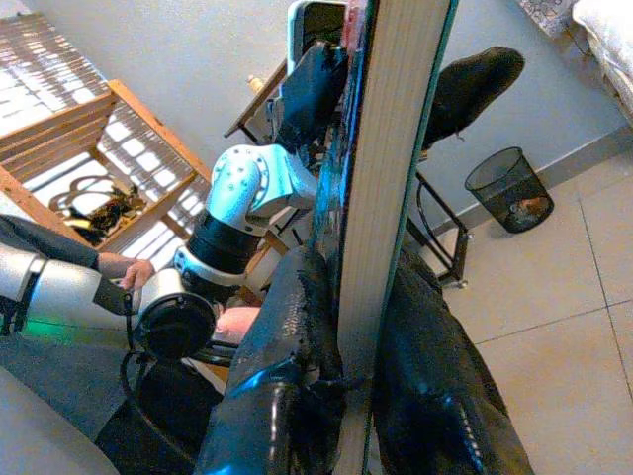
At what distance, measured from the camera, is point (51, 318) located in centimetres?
32.4

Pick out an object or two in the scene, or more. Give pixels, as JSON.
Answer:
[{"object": "wire wastebasket", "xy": [509, 188]}]

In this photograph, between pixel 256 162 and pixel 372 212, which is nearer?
pixel 372 212

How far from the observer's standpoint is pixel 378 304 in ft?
0.22

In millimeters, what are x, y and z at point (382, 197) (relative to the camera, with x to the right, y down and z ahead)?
(10, -5, 61)

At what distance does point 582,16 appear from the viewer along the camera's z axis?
97.0 cm

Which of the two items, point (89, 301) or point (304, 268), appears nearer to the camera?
point (304, 268)

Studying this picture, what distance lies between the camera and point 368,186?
0.198 ft

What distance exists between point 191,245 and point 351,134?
29.6 centimetres

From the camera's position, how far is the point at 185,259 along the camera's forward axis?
0.34 m

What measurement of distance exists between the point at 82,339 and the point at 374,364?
1.141ft

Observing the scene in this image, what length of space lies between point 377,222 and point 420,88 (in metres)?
0.02

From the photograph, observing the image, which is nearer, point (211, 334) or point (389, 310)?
point (389, 310)

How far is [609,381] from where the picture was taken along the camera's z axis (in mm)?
862

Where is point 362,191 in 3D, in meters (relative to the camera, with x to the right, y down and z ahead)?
(0.007, -0.006, 0.061)

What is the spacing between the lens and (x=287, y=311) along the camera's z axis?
0.219 ft

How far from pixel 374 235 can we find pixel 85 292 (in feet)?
1.12

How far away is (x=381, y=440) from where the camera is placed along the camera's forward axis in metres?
0.06
